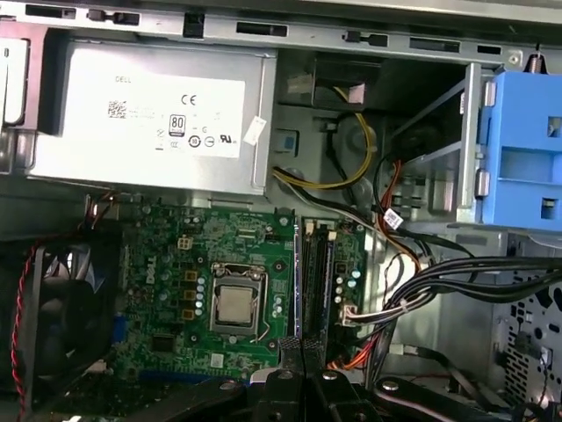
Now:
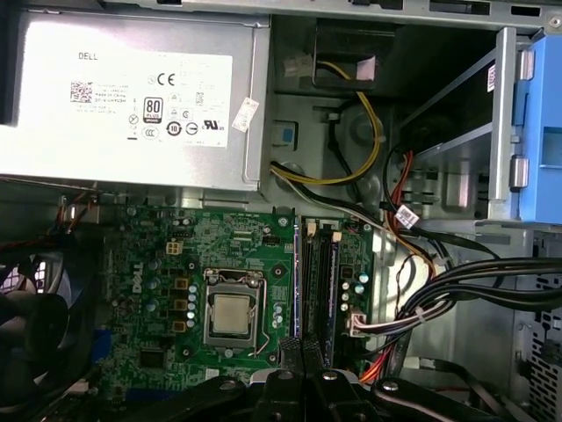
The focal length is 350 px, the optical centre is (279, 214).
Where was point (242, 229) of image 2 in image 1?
[247, 227]
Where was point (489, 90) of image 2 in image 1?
[461, 112]
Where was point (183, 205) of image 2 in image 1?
[194, 204]
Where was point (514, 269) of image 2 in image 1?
[486, 266]
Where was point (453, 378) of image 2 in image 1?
[435, 365]
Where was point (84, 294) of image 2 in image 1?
[106, 282]
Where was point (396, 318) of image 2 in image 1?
[383, 309]
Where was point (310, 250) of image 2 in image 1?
[308, 247]
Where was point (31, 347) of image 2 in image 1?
[65, 325]
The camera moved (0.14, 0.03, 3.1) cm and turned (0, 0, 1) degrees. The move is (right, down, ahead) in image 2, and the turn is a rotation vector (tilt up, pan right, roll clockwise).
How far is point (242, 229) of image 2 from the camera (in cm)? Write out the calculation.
Match in image 1: (247, 227)
Lens distortion: small
With the camera's turn undone = (247, 227) rotated by (0, 0, -1) degrees = (247, 228)
Disparity in x = 247 - 242 = 5 px, too small to triangulate
Depth ≈ 30.1 cm
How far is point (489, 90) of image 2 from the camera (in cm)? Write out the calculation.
Match in image 1: (461, 112)
Lens distortion: small
With the camera's turn undone = (461, 112) rotated by (0, 0, -1) degrees = (459, 109)
Disparity in x = 459 - 489 = -30 px
Pixels from centre = 459 - 279 = 180 px
Depth = (focal length * move right - pixels from centre * move ahead) / disparity = (350 * 0.14 - 180 * 3.1) / (-30) = (49 - 558) / (-30) = -509 / (-30) = 17.0 cm
